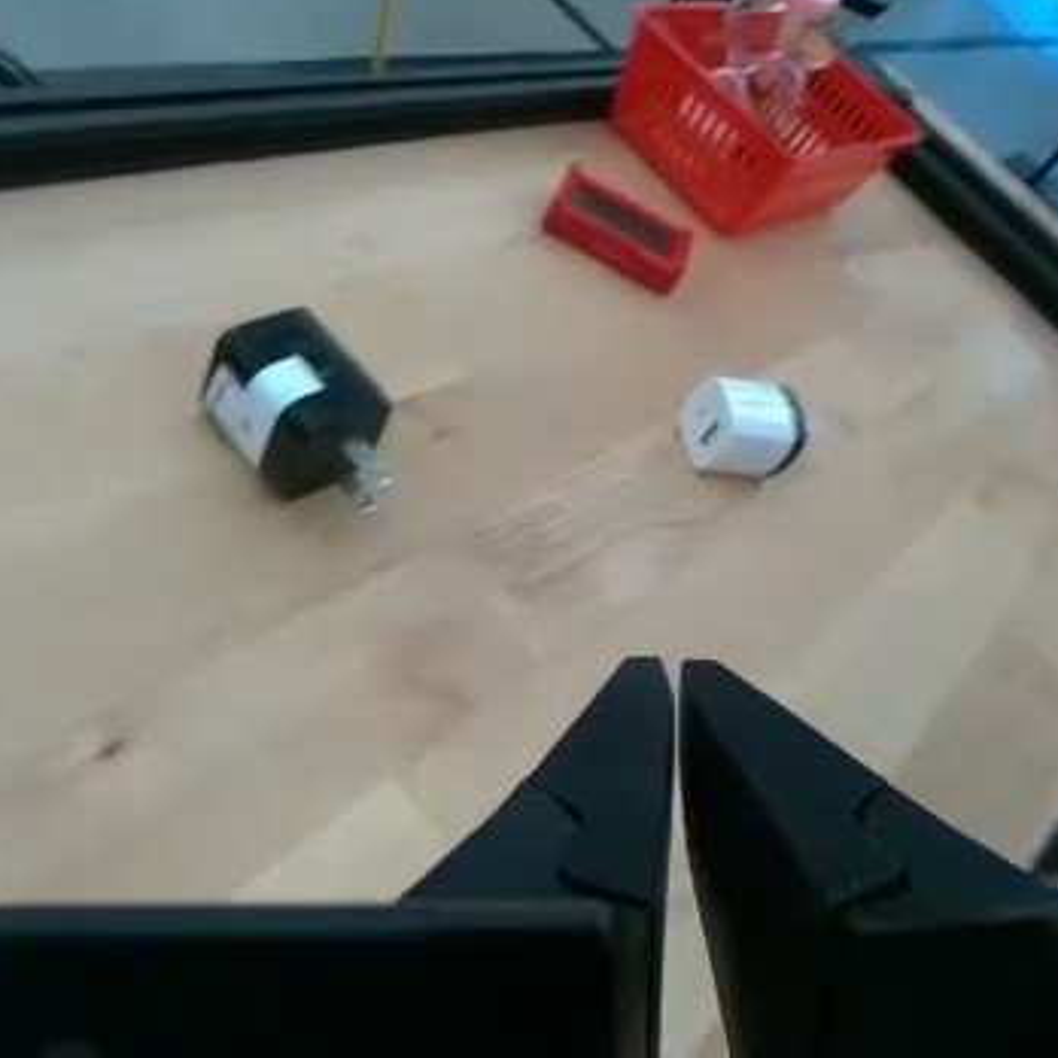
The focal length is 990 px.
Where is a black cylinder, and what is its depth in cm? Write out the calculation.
Location: (293, 408)
Endpoints: (229, 331), (376, 497)
Span in pixels = √((376 − 229)² + (497 − 331)²) = 222 px
True span ≈ 5.6 cm
Distance from the camera = focal length × true span ÷ span in pixels = 990 × 5.6 ÷ 222 = 25.0 cm
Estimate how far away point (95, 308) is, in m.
0.274
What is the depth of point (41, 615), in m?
0.217
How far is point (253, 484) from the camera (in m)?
0.263
